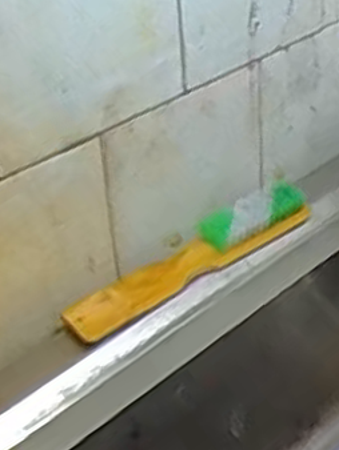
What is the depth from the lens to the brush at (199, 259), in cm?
60.0
